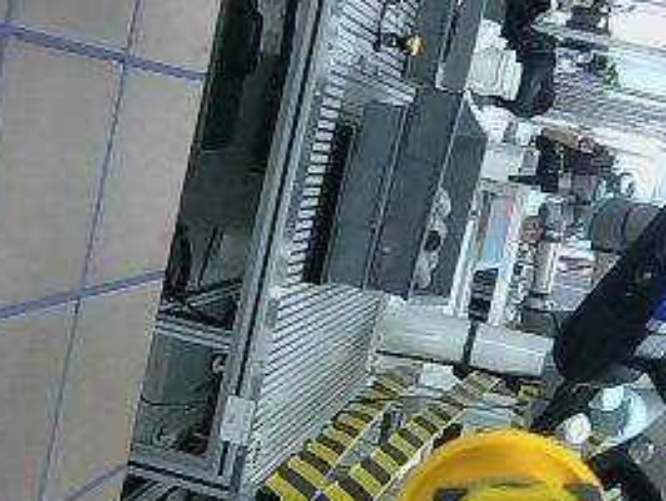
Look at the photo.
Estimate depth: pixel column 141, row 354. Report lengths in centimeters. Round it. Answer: About 141 cm.
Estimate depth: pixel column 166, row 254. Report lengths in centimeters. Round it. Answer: About 141 cm.
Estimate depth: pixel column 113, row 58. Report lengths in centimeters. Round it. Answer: About 114 cm.
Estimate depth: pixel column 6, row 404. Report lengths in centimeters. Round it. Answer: About 109 cm.
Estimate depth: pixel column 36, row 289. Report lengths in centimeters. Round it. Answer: About 109 cm.
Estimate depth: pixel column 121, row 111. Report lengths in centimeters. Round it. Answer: About 119 cm.
